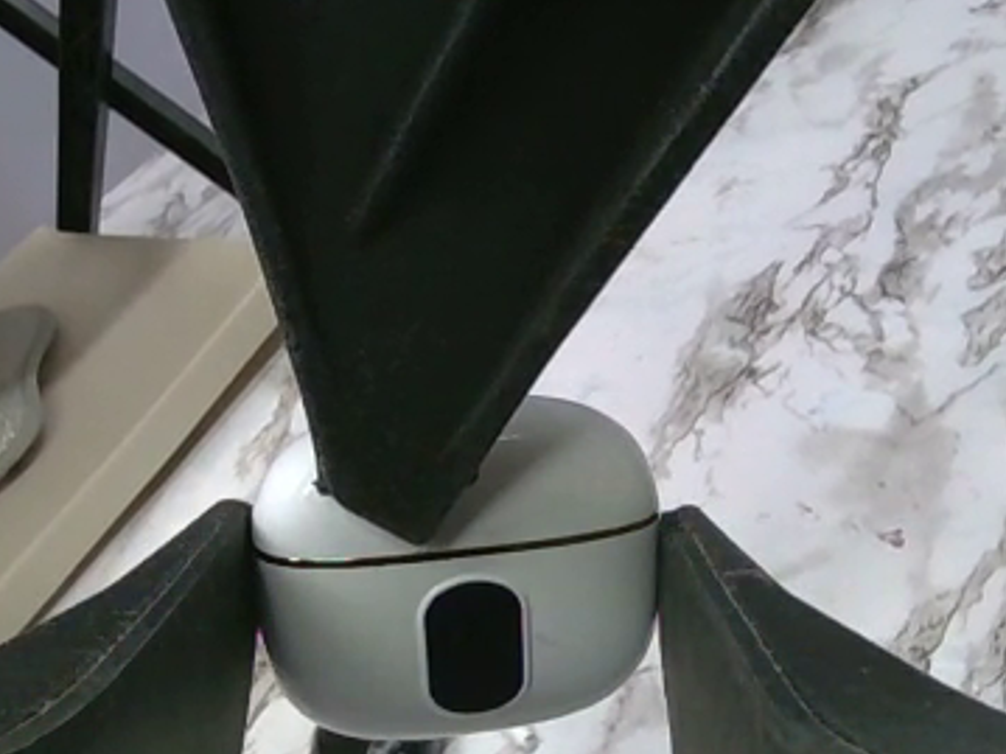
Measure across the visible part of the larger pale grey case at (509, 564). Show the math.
Real size: about 5.0 cm
Opposite edges: (265, 608), (657, 538)
Apparent size = sqrt((657 - 265)^2 + (608 - 538)^2) = 398 px
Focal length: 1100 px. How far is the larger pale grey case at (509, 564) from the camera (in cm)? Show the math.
Depth = focal length * real size / apparent size = 1100 * 5.0 / 398 = 13.8 cm
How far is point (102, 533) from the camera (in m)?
0.470
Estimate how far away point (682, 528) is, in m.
0.135
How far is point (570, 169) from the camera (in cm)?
10.5
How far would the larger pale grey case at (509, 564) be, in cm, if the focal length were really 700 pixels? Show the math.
Depth = focal length * real size / apparent size = 700 * 5.0 / 398 = 8.8 cm
